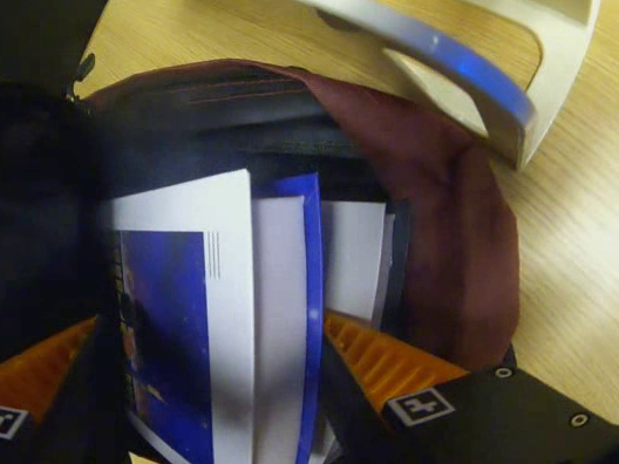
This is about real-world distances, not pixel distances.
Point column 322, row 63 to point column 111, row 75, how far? Around 0.257 m, point to point.
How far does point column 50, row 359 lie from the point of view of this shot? Point column 50, row 359 sits about 0.093 m away.
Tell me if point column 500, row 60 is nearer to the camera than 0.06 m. no
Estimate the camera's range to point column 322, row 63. Roughly 0.214 m from the viewpoint.
